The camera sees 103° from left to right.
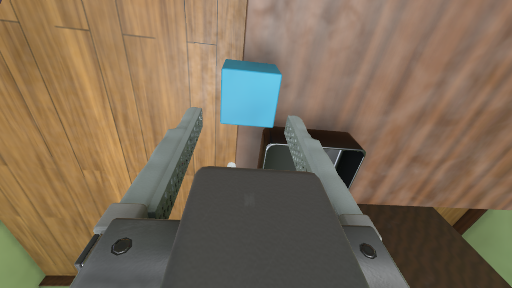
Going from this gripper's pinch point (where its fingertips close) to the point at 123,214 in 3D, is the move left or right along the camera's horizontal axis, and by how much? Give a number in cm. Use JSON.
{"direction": "left", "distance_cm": 3.5}

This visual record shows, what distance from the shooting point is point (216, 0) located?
818 millimetres

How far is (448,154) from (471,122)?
57 millimetres

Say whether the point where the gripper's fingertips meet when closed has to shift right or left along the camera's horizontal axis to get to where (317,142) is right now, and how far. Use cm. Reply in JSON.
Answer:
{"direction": "right", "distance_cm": 4.8}

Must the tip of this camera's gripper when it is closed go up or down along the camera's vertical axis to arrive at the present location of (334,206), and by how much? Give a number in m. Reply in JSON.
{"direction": "down", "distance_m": 0.045}

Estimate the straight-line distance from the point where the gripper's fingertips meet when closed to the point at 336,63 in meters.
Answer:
0.15

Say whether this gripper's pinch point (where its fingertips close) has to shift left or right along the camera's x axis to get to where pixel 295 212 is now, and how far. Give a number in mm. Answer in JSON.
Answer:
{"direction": "right", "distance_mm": 17}

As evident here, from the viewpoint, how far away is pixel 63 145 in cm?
112.7

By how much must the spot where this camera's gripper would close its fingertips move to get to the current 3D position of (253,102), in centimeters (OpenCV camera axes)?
(0.6, -2.5, 4.9)

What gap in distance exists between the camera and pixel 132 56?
91.0 cm

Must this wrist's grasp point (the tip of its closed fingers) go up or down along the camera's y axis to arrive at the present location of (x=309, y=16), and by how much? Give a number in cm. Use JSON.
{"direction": "up", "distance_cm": 11.8}

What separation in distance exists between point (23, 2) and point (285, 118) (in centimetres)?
117.7

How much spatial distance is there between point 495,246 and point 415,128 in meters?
1.97

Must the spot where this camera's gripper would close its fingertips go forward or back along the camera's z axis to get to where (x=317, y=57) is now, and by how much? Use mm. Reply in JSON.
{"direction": "forward", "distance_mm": 77}

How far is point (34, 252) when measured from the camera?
1613 millimetres

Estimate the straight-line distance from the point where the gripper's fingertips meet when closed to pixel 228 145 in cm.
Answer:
102.4

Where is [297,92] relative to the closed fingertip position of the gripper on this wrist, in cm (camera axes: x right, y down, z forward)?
(6.2, -4.8, 9.8)

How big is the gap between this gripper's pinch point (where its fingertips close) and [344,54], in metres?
0.16

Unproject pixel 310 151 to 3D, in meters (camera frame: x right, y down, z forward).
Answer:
(0.032, 0.004, 0.121)

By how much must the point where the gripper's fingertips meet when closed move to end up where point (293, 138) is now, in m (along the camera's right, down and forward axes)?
(0.035, 0.015, -0.024)
